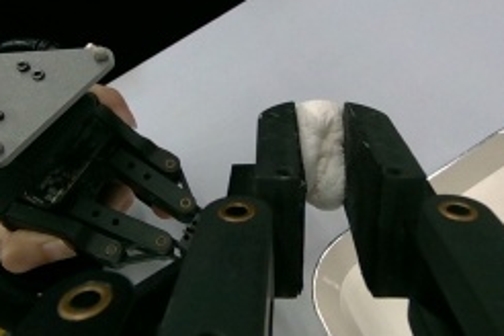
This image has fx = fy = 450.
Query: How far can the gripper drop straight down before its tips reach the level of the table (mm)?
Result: 134 mm
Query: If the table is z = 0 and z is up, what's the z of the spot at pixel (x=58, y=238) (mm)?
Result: 88 mm
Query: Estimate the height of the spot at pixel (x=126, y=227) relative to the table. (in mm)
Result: 79 mm
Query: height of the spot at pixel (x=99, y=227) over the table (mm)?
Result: 85 mm
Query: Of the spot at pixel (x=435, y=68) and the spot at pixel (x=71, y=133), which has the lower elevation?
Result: the spot at pixel (x=435, y=68)
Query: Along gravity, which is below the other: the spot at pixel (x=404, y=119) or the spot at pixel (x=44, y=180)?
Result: the spot at pixel (x=404, y=119)
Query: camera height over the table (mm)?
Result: 212 mm
